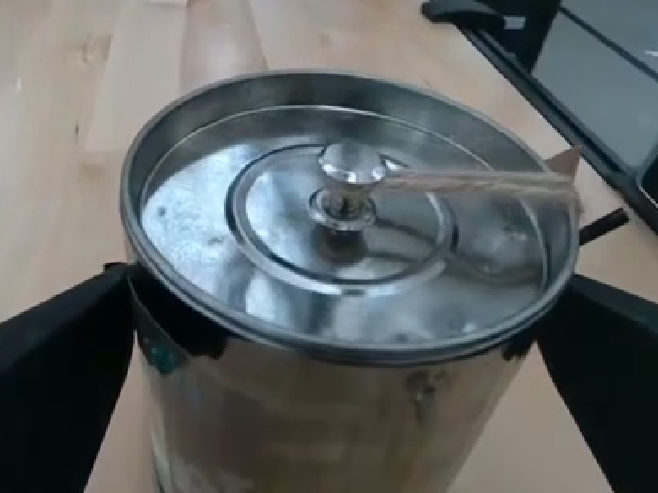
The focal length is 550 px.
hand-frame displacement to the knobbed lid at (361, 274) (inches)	right by 0.0 / up by 0.7 / back by 0.9
